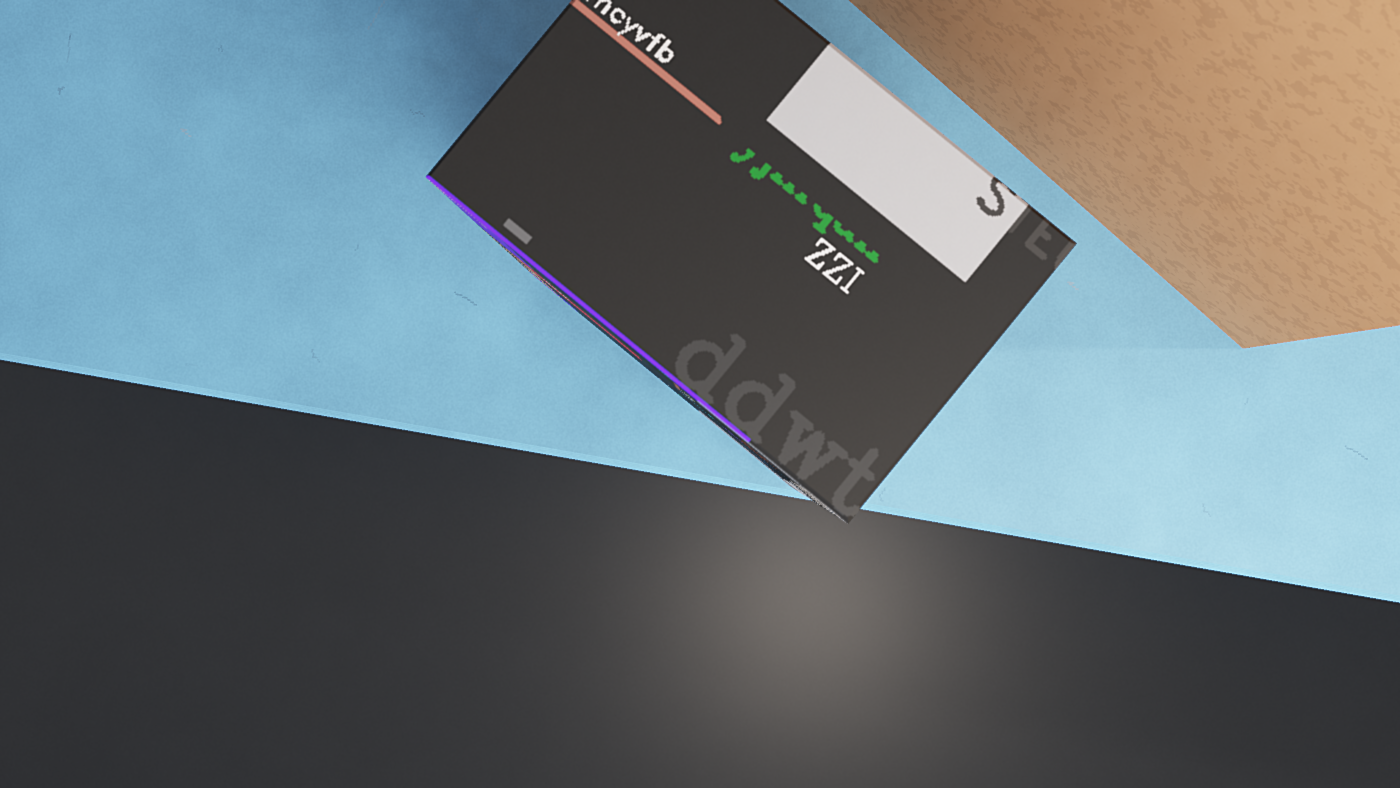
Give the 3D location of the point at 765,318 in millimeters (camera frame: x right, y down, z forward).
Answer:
(11, -13, 241)

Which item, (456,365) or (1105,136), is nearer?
(1105,136)

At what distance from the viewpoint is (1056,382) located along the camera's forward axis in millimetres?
402

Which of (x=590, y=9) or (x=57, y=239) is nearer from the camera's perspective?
(x=590, y=9)

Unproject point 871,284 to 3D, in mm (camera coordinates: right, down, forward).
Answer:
(29, -19, 241)

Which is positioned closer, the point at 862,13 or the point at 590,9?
the point at 590,9

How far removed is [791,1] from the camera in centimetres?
40.4

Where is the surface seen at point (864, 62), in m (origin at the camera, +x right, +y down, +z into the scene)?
(0.047, -0.094, 0.404)

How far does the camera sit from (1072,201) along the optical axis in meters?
0.40

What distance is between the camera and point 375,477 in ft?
3.63

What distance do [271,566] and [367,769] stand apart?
17.5 centimetres

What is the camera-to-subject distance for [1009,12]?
0.33 meters

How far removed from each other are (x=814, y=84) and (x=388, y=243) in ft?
0.64

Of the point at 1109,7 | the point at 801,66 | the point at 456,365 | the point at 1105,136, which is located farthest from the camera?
the point at 456,365

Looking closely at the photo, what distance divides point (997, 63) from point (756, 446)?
0.539 feet

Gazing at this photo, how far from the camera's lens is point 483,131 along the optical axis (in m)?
0.24

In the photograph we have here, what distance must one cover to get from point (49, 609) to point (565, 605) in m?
0.40

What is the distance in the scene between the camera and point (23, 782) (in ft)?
3.62

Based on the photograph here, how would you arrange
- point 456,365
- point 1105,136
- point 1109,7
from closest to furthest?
1. point 1109,7
2. point 1105,136
3. point 456,365

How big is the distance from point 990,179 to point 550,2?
0.661 feet

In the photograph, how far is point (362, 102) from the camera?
0.40 metres

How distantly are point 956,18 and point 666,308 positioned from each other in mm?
155

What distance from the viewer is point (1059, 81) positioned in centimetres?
33.9
